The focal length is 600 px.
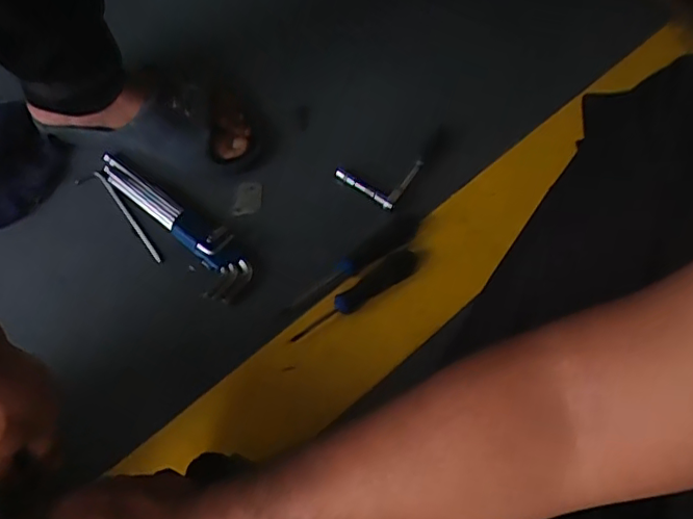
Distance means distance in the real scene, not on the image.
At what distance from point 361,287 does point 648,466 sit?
0.37m

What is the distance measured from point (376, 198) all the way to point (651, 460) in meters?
0.44

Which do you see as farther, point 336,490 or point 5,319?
point 5,319

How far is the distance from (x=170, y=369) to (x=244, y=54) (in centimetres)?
38.9

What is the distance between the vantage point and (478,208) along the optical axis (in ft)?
2.35

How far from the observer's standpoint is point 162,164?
2.234 feet

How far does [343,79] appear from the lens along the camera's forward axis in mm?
678

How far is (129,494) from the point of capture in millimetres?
394

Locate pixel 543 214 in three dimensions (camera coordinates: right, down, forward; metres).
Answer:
(0.195, -0.044, 0.595)

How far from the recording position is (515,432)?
0.30 meters

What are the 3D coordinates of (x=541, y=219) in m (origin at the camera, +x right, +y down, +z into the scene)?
(0.194, -0.039, 0.598)

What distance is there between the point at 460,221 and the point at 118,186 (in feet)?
1.27

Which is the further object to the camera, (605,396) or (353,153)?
(353,153)

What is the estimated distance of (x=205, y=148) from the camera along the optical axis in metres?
0.67

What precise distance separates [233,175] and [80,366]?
25.6cm

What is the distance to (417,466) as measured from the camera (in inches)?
12.53

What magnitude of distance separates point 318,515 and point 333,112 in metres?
0.53

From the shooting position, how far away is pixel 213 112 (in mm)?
692

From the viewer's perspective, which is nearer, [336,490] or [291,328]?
[336,490]

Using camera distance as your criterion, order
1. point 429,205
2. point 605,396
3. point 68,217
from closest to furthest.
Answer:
point 605,396 → point 68,217 → point 429,205

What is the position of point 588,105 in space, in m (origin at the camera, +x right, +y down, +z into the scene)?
(0.237, -0.151, 0.589)

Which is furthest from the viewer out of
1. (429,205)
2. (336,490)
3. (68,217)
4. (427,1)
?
(429,205)

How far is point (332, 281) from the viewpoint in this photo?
63.7cm
